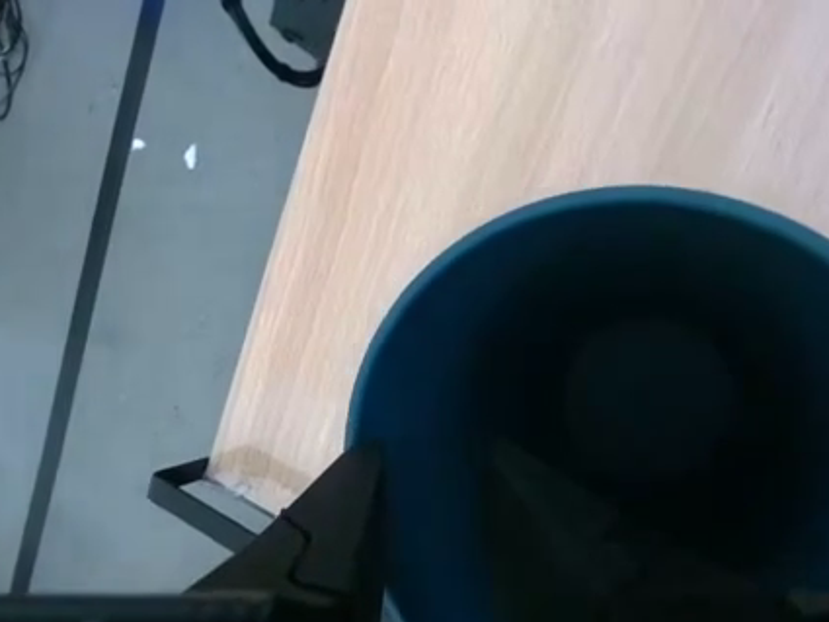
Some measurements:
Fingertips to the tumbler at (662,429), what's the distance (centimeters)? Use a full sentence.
From the fingertips, the distance to the tumbler at (662,429) comes to 9.5 cm.
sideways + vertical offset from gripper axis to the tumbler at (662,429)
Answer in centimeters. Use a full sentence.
The in-plane displacement from the gripper axis to the tumbler at (662,429) amounts to 7.0 cm to the right and 2.3 cm down.
